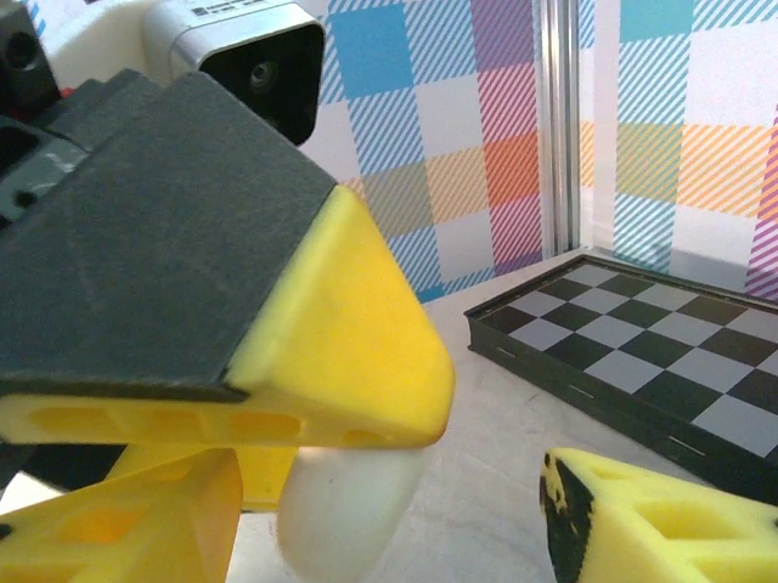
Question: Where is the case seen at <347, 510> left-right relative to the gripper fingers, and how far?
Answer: Left 0.7 centimetres.

